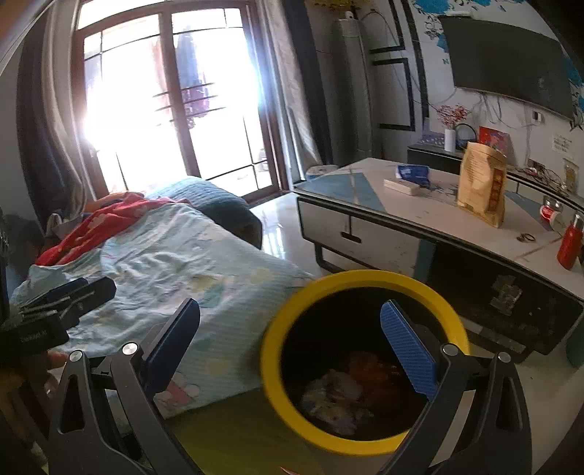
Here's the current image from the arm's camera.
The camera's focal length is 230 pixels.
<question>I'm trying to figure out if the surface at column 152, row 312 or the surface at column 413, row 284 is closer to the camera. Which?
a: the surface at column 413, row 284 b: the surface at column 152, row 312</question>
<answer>b</answer>
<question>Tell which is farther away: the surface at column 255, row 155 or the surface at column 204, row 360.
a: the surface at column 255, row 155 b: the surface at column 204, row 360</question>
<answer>a</answer>
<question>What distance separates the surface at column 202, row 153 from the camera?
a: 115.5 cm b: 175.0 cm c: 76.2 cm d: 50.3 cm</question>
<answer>b</answer>
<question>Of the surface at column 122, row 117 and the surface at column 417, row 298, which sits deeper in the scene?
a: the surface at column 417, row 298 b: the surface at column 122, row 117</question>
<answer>b</answer>
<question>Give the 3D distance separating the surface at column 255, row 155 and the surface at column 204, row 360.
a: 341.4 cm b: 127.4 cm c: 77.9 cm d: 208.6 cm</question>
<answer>d</answer>
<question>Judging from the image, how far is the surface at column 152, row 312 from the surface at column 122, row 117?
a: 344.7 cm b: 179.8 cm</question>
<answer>b</answer>
